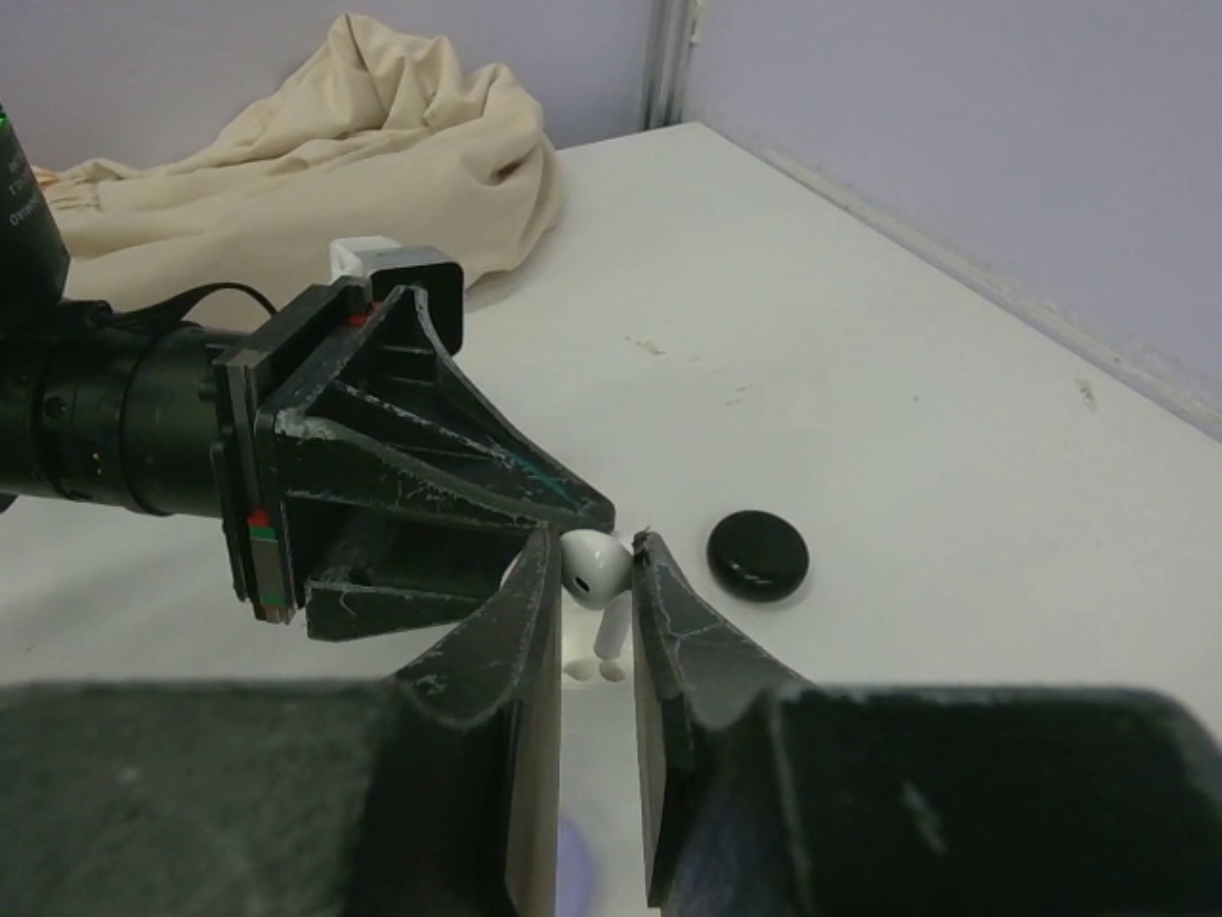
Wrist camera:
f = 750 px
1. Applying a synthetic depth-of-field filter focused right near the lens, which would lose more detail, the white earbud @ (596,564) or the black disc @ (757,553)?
the black disc
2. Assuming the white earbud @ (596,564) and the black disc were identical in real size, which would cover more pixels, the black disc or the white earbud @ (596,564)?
the white earbud
